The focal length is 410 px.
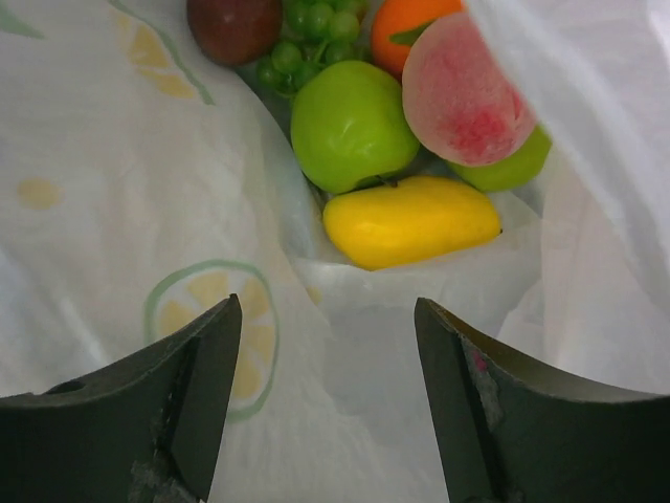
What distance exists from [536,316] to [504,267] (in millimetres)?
34

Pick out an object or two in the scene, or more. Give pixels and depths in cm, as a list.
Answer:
- green apple (354, 123): 23.2 cm
- green pear (519, 161): 25.6 cm

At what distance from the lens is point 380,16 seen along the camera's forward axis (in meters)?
0.250

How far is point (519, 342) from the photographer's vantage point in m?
0.237

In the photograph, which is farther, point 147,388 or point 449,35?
point 449,35

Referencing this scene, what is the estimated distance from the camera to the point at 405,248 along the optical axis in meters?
0.253

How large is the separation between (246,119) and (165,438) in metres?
0.192

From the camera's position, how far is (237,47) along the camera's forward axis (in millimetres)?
240

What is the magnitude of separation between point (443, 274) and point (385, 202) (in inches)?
2.22

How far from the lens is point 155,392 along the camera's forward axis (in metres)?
0.078

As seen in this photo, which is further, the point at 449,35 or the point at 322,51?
the point at 322,51

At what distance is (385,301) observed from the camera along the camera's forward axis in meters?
0.245

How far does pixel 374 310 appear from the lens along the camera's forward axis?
24.5 cm

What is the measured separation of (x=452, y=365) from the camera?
0.345ft

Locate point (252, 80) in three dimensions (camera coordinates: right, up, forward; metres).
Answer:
(-0.054, 0.116, 0.276)

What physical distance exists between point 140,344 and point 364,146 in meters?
0.157

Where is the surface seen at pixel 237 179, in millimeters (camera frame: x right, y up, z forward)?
(-47, 36, 202)
